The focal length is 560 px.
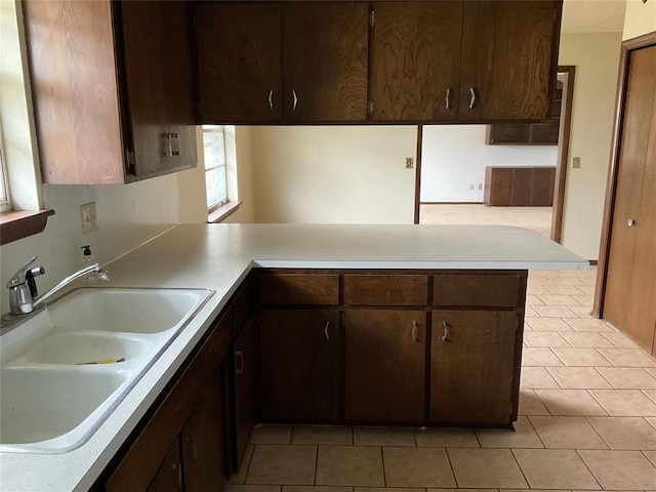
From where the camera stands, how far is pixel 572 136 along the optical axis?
5.36m

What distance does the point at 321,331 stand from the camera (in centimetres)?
243

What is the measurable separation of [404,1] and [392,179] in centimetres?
312

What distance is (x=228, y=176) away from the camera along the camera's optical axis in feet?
15.7

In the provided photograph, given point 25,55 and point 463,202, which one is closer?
point 25,55

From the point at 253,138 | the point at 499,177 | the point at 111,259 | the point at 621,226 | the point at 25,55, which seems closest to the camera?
the point at 25,55

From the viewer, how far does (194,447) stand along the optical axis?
1607mm

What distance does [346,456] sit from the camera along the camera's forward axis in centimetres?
240

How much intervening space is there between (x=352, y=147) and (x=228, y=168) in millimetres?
1358

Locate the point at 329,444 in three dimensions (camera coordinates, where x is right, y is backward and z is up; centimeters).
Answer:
(1, -249, -88)

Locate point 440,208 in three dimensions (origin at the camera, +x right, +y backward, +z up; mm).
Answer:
(1960, -9742, 653)

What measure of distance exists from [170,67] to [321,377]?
57.2 inches

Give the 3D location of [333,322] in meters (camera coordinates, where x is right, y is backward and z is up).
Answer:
(0.02, -2.41, -0.33)

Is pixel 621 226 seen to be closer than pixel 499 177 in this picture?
Yes

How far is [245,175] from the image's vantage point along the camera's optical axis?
204 inches

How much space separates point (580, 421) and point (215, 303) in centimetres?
194

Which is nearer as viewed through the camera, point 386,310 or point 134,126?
point 134,126

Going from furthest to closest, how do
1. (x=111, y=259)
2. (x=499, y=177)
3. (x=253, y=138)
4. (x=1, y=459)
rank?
(x=499, y=177), (x=253, y=138), (x=111, y=259), (x=1, y=459)

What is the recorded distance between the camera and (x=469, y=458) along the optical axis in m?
2.38

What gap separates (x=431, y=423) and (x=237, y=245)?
3.94 feet

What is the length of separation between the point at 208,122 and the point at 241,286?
902 millimetres

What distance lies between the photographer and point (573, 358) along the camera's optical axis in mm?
3416

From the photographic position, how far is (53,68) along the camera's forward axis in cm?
168
